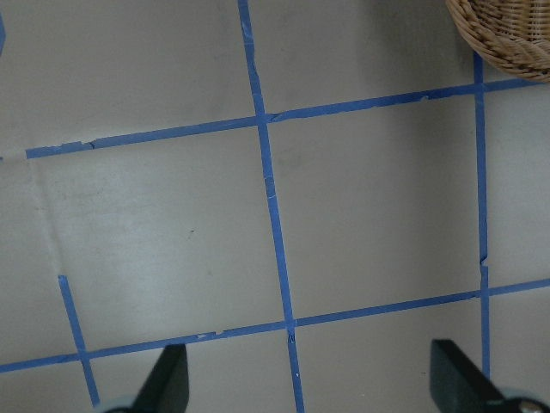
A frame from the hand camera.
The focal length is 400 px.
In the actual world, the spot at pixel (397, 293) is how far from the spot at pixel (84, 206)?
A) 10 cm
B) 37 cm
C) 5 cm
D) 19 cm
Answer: B) 37 cm
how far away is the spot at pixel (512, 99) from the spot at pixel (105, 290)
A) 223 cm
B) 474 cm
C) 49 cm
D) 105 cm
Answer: C) 49 cm
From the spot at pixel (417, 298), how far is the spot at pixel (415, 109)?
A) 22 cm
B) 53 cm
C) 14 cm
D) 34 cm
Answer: A) 22 cm
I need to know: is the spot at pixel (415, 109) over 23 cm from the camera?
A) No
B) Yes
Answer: B) Yes
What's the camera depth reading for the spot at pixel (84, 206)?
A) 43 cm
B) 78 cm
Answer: A) 43 cm
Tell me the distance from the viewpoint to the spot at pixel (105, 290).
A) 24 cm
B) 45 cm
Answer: B) 45 cm
